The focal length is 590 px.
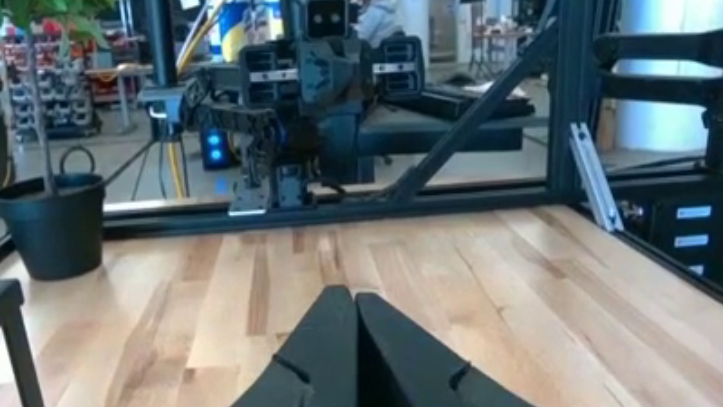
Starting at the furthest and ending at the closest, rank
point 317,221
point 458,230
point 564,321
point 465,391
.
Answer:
point 317,221, point 458,230, point 564,321, point 465,391

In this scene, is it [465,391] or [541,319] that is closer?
[465,391]

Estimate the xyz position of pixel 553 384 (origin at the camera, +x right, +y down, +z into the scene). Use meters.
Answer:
(0.141, 0.134, 0.443)

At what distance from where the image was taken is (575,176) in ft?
2.592

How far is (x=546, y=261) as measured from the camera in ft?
2.047

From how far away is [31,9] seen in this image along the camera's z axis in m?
0.503

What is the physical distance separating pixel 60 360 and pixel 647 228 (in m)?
0.744

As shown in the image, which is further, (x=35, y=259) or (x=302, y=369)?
(x=35, y=259)

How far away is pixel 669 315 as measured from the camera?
1.722ft

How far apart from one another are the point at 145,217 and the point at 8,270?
17.9cm

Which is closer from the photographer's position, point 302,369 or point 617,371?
point 302,369

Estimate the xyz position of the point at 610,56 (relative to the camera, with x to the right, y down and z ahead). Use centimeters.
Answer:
(36.2, -21.4, 89.5)

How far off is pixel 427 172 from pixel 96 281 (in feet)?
1.384

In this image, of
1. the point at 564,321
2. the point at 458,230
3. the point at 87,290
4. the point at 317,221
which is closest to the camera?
the point at 564,321

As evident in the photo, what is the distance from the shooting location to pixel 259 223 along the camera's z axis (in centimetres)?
75.8

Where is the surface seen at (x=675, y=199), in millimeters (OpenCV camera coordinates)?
(419, -4, 825)

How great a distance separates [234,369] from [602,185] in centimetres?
49.9

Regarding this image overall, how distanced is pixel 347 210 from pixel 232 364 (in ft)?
1.112

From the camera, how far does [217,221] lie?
0.751 metres

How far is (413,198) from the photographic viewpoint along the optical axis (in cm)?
77.7

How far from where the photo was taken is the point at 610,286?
1.883ft

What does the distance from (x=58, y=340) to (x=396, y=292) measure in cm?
31.9

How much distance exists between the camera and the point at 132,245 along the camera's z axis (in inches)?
27.92
